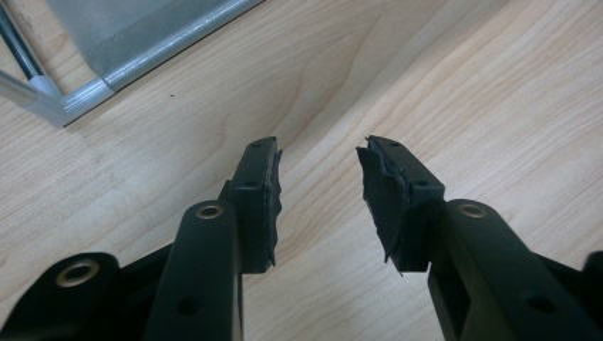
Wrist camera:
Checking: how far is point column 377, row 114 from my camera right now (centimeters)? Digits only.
17.4
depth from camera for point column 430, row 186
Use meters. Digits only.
0.080
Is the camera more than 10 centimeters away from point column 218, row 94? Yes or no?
yes
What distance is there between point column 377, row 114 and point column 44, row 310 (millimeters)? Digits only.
159
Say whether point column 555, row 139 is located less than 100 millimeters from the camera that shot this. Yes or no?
no
